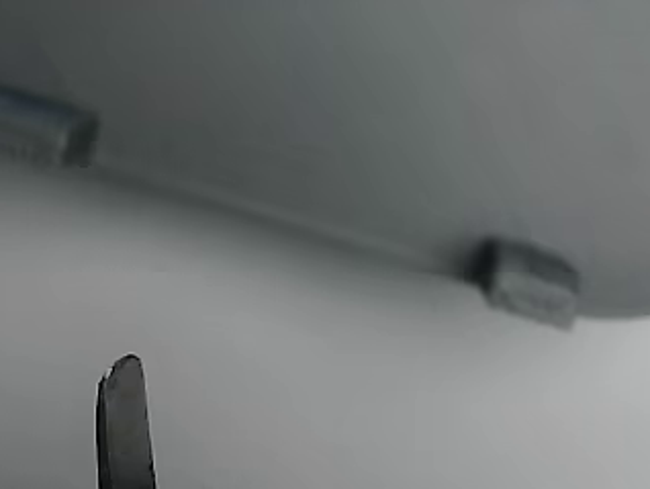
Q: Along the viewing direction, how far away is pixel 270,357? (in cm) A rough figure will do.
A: 26 cm
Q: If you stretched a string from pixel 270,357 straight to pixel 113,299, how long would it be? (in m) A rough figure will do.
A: 0.03 m
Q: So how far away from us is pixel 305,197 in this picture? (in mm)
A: 212 mm
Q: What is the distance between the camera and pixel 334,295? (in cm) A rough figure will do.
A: 26 cm
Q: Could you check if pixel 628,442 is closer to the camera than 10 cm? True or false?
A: False
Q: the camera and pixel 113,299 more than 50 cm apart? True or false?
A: False
